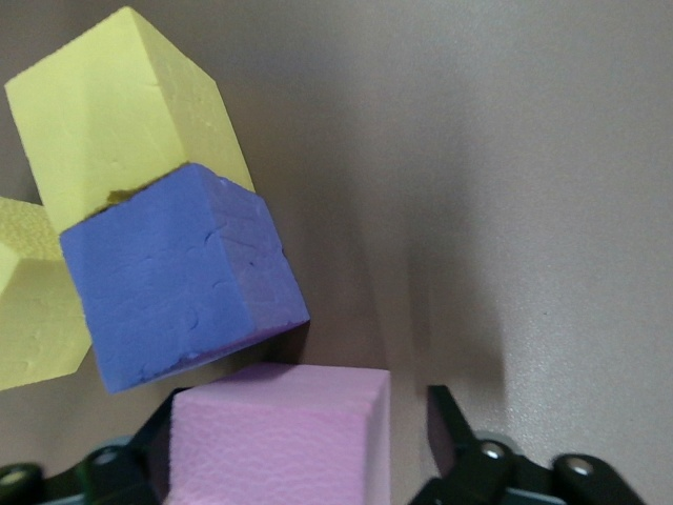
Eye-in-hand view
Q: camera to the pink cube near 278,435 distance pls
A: 11.5cm
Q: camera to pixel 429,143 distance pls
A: 17.4cm
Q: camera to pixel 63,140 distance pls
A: 14.2cm
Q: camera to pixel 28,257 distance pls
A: 14.6cm
